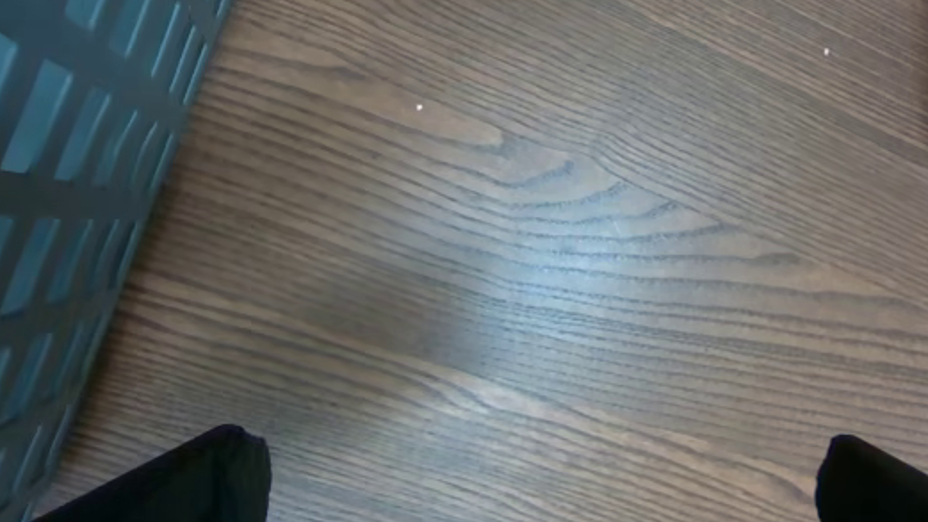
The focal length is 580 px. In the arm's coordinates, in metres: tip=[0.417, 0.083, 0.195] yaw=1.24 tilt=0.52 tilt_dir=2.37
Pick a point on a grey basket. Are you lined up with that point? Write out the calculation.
Grey basket: pixel (98, 8)
Where the gripper would land: (440, 326)
Error right in the picture ≈ -0.092 m
Error up in the picture ≈ 0.092 m
Picture right, in the arm's axes = (cos(yaw), sin(yaw)) = (cos(1.24), sin(1.24)) = (0.325, 0.946)
Picture up, in the arm's axes = (-sin(yaw), cos(yaw)) = (-0.946, 0.325)
Move = error right × picture right + error up × picture up = -0.092 × (0.325, 0.946) + 0.092 × (-0.946, 0.325) = (-0.117, -0.057) m
Target = tip + move = (0.417, 0.083) + (-0.117, -0.057) = (0.300, 0.026) m
Distance to move = √((-0.117)² + (-0.057)²) = 0.130 m
Lined up (within 0.02 m)? 0.130 ≥ 0.02, so no
